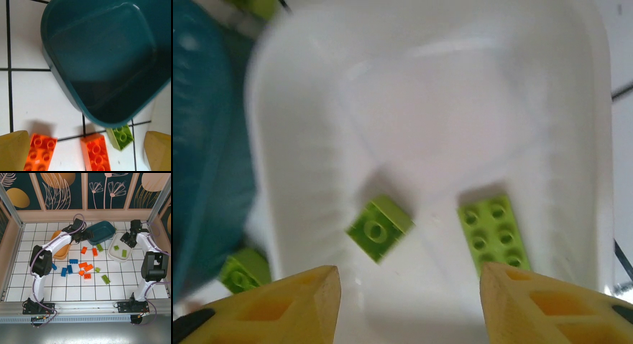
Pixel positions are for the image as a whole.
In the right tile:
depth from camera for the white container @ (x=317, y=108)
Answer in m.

The camera is 0.21 metres from the white container @ (x=317, y=108).

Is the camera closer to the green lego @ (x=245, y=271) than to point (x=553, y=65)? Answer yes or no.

no

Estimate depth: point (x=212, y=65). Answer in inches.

About 6 inches.

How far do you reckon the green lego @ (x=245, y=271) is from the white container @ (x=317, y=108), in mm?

~147 millimetres

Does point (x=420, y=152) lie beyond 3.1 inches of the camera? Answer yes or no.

yes

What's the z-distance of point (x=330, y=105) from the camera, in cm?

Somewhere near 21 centimetres.

